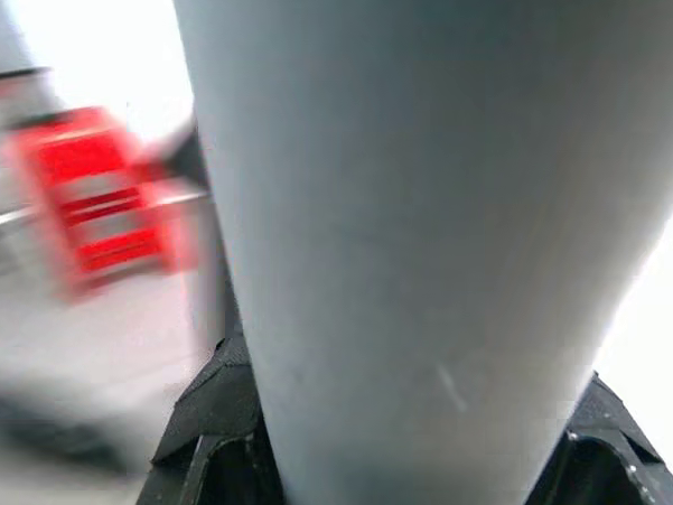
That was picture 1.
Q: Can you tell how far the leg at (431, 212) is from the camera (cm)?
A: It's about 3.9 cm away.
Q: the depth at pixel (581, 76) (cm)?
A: It's 3.4 cm away.
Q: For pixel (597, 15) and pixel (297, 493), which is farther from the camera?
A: Pixel (297, 493) is farther.
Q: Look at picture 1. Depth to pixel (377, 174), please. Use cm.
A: It's roughly 3.8 cm from the lens.
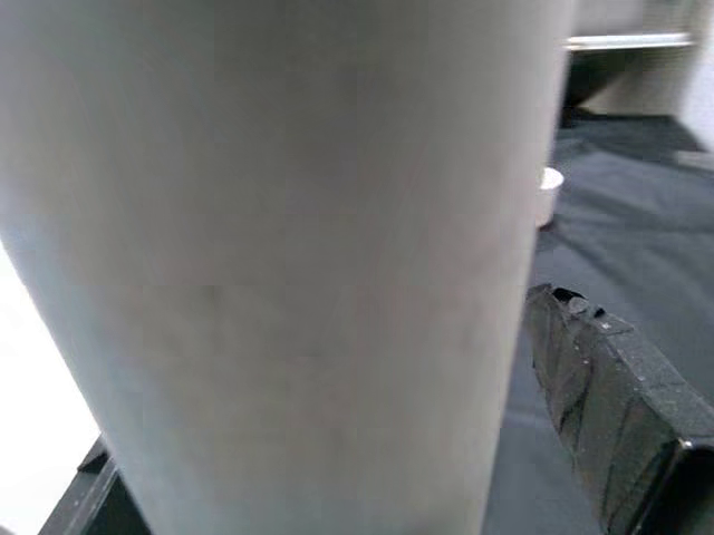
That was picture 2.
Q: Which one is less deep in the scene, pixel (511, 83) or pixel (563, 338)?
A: That's pixel (511, 83).
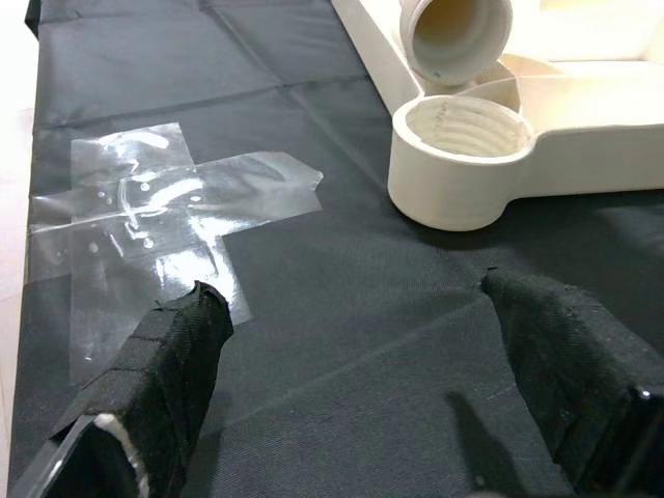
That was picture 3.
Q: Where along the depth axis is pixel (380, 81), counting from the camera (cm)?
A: About 31.2 cm.
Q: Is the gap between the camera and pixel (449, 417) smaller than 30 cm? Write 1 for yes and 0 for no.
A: 1
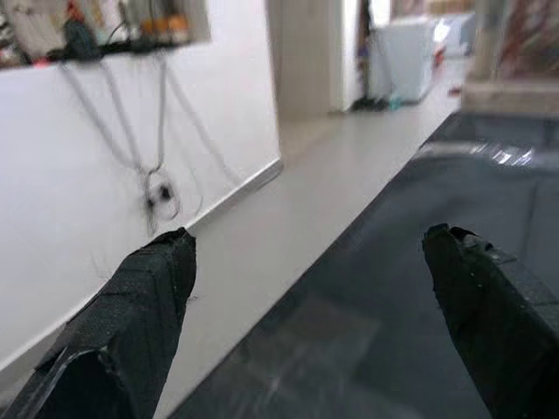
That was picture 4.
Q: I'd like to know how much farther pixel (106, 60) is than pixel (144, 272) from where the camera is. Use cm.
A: 96.9 cm farther.
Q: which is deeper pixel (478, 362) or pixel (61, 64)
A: Probably pixel (61, 64).
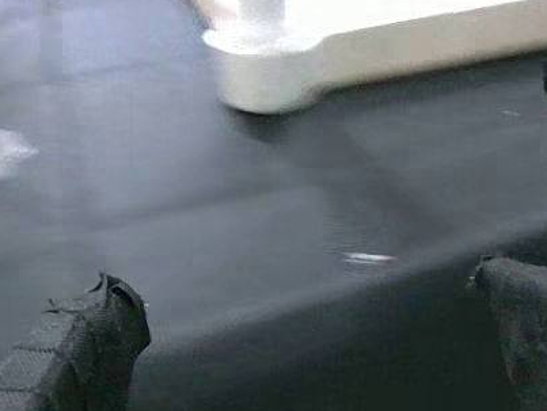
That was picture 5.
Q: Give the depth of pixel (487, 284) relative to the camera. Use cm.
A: 10.4 cm from the camera.
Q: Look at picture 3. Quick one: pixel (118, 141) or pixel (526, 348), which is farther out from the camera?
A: Pixel (118, 141) is further.
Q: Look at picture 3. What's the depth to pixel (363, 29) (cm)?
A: It's about 34.1 cm away.
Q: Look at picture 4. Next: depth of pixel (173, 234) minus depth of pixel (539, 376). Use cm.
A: by 3.4 cm
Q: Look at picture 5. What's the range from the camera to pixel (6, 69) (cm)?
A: I'd estimate 41.2 cm.
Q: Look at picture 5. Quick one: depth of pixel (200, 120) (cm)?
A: 32.4 cm from the camera.
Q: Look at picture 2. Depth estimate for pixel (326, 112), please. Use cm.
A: It's 4.1 cm away.
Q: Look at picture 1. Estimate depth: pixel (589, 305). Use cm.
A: Roughly 4.6 cm from the viewpoint.
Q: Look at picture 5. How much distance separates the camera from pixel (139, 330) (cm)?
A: Looks like 10.4 cm.
